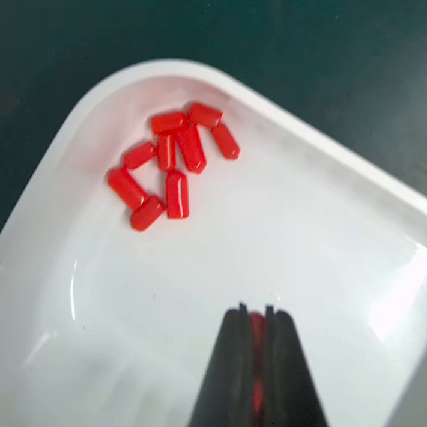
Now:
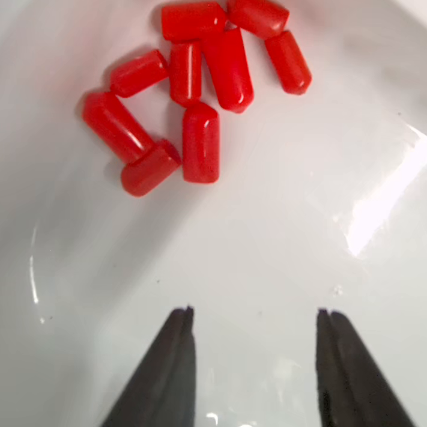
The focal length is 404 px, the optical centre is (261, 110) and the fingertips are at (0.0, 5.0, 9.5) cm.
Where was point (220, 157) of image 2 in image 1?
[189, 202]
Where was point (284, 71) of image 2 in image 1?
[223, 146]
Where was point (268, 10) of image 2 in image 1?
[211, 113]
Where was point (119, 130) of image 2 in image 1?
[129, 189]
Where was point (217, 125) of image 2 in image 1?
[186, 182]
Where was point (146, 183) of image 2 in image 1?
[145, 222]
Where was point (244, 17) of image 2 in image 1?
[197, 118]
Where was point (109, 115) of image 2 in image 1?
[122, 180]
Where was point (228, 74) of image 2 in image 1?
[191, 150]
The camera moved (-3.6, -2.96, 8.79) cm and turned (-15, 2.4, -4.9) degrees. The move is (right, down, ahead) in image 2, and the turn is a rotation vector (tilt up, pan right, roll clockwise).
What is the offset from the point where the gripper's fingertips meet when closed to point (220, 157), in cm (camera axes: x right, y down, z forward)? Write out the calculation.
Same point in image 1: (189, 202)
Lens distortion: small, but non-square pixels can throw off triangulation
Depth by eye ≈ 13.3 cm
Right of the camera ≈ -1.4 cm
Down from the camera ≈ 1.4 cm
From the fingertips = (right, down, depth) − fingertips = (-1.4, 1.4, 13.3) − (0.0, 5.0, 9.5) = (-1.4, -3.6, 3.8) cm
Between the fingers? no
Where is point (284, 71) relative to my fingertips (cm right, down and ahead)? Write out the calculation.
Same point in image 1: (223, 146)
Lens distortion: small
With the camera's turn undone = (223, 146) rotated by (15, -2.4, 4.9) degrees = (207, 35)
Parallax in x = 207 − 284 = -77 px
Pixels from centre = 207 − 261 = -54 px
Depth = (focal length × move right − pixels from centre × move ahead) / parallax = (404 × (-3.6) − (-54) × 8.79) / (-77) = (-1454.4 − (-474.66)) / (-77) = -979.74 / (-77) = 12.7 cm
Right of the camera = (x − centre x) × depth / focal length = (284 − 261) × 12.7 / 404 = 0.7 cm
Down from the camera = (y − centre y) × depth / focal length = (71 − 110) × 12.7 / 404 = -1.2 cm
From the fingertips = (right, down, depth) − fingertips = (0.7, -1.2, 12.7) − (0.0, 5.0, 9.5) = (0.7, -6.2, 3.2) cm
Between the fingers? no
